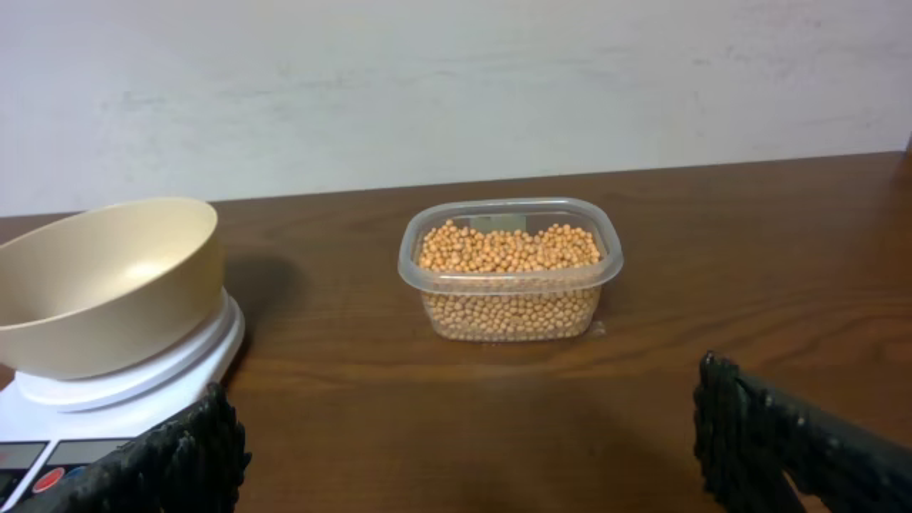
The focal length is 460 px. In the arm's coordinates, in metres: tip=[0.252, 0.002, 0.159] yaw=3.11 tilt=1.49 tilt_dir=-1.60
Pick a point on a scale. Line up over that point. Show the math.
Scale: pixel (71, 419)
Where the gripper would land: below the image
Gap right in the image ≈ -0.254 m
Gap up in the image ≈ 0.138 m
Image right, in the arm's axes = (cos(yaw), sin(yaw)) = (cos(3.11), sin(3.11)) = (-1.000, 0.032)
Image up, in the arm's axes = (-sin(yaw), cos(yaw)) = (-0.032, -1.000)
Move = gap right × image right + gap up × image up = -0.254 × (-1.000, 0.032) + 0.138 × (-0.032, -1.000) = (0.250, -0.146) m
New position = tip + move = (0.252, 0.002) + (0.250, -0.146) = (0.502, -0.144) m
Length of the move = √(0.250² + (-0.146)²) = 0.290 m
Lined up to begin with (within 0.02 m)? 0.290 ≥ 0.02, so no
